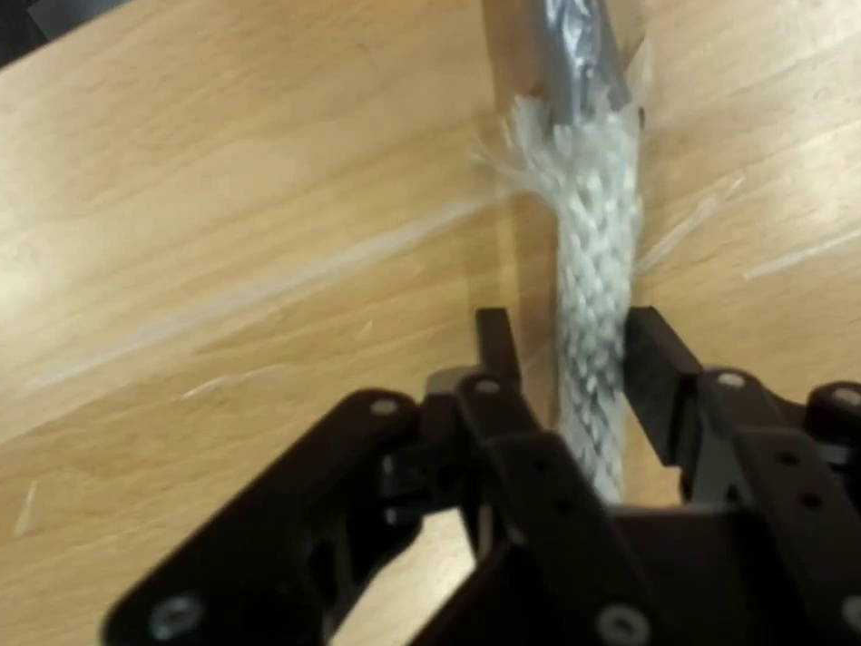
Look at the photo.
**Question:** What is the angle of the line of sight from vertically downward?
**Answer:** 18 degrees

